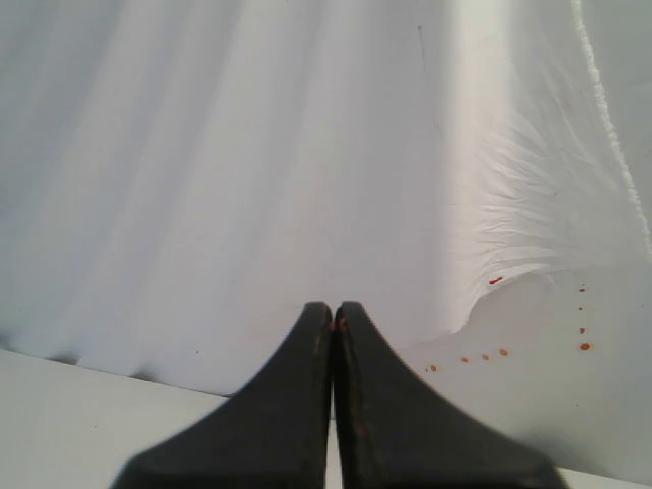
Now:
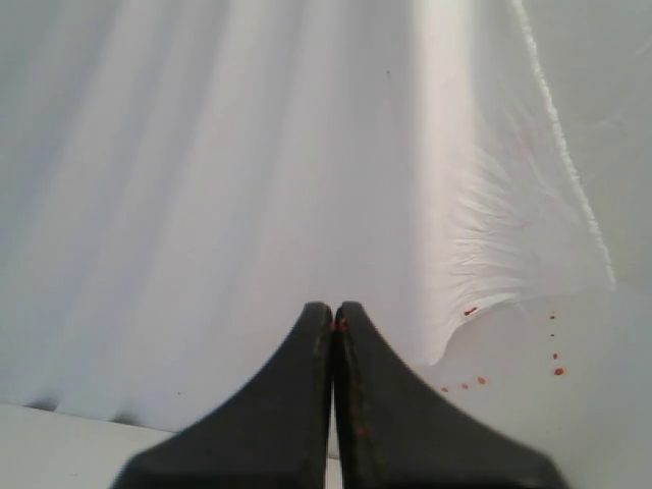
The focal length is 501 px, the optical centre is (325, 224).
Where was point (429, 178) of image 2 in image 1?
[459, 141]
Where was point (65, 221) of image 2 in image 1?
[87, 180]
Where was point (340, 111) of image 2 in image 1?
[368, 69]
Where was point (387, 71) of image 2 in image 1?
[419, 26]
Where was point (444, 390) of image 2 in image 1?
[464, 361]
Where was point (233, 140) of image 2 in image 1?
[256, 98]
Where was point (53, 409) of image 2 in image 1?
[74, 362]
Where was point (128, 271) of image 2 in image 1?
[149, 231]
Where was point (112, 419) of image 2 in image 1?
[131, 374]
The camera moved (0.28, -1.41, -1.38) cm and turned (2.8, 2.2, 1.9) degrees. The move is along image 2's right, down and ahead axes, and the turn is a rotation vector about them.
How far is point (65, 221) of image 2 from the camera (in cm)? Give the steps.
Same point in image 1: (87, 180)
Lens distortion: small
Corrected for the turn = (87, 180) rotated by (-2.8, -2.2, -1.9) degrees = (63, 212)
Disparity in y = 212 − 221 = -9 px, too small to triangulate
Depth ≈ 79.9 cm
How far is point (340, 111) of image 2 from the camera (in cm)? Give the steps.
Same point in image 1: (368, 69)
Lens distortion: small
Corrected for the turn = (368, 69) rotated by (-2.8, -2.2, -1.9) degrees = (344, 95)
Disparity in y = 95 − 111 = -16 px
Pixels from centre = 95 − 224 = -129 px
Depth = (focal length × move down − pixels from centre × move ahead) / disparity = (501 × (-1.41) − (-129) × (-1.38)) / (-16) = (-706.41 − 178.02) / (-16) = -884.43 / (-16) = 55.3 cm
